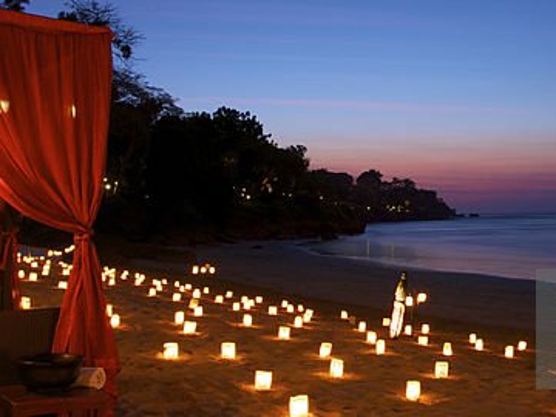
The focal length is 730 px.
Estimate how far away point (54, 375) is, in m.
3.939
